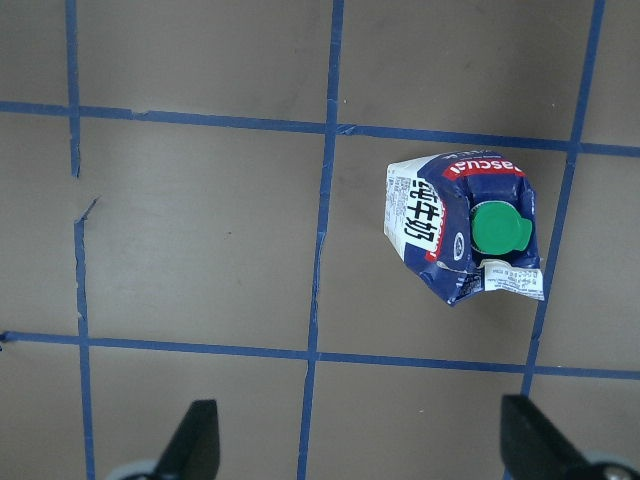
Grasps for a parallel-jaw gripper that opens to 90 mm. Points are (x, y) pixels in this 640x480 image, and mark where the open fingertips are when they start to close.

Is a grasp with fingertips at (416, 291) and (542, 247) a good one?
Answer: Yes

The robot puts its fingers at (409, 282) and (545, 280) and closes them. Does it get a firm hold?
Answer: Yes

